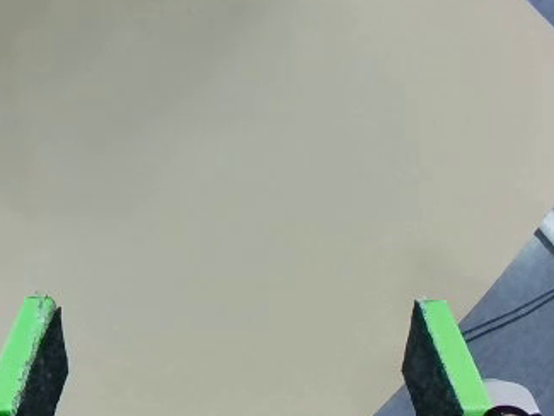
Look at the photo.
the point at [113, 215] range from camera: 51.2 cm
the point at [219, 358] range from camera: 50.9 cm
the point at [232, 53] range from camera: 53.7 cm
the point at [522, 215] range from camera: 54.9 cm
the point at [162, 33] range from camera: 53.2 cm
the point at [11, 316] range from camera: 49.3 cm
